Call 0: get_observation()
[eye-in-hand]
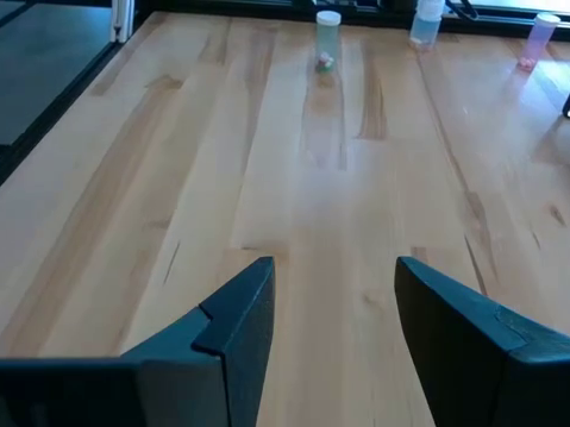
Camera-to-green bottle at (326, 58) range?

45.4 centimetres.

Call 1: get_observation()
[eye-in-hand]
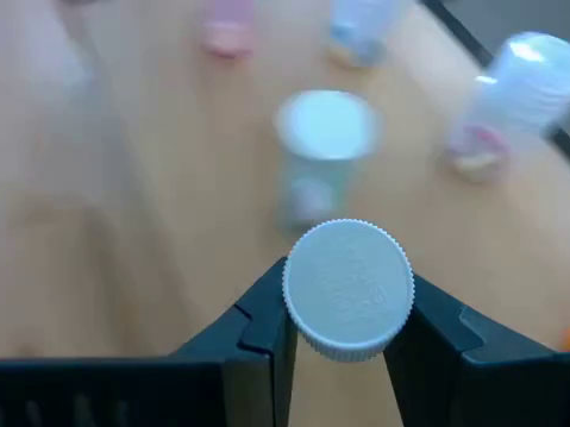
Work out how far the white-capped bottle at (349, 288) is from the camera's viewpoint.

7.5 centimetres.

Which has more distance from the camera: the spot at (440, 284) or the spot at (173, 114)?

The spot at (173, 114).

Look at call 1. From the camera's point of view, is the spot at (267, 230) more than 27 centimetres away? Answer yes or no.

No.

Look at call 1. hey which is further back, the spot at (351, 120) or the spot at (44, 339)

The spot at (44, 339).

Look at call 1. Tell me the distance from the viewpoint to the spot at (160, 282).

19.5 centimetres.

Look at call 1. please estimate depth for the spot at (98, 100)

24.2 centimetres.

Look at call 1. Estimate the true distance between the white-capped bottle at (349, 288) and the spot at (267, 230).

9.1 centimetres.

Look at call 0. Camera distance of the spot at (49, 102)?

39.3 centimetres.

